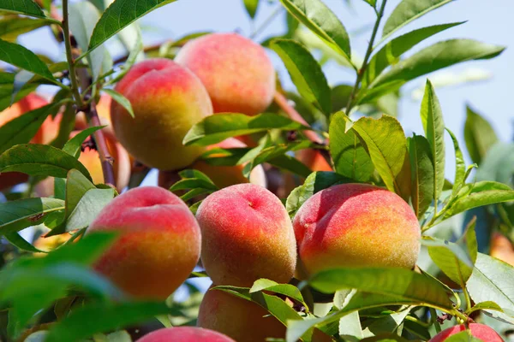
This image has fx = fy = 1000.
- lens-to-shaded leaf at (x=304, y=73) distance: 70.1 cm
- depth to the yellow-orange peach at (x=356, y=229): 55.7 cm
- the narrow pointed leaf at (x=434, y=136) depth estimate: 60.7 cm
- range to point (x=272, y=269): 56.7 cm
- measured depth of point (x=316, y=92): 71.1 cm
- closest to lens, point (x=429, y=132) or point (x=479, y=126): point (x=429, y=132)
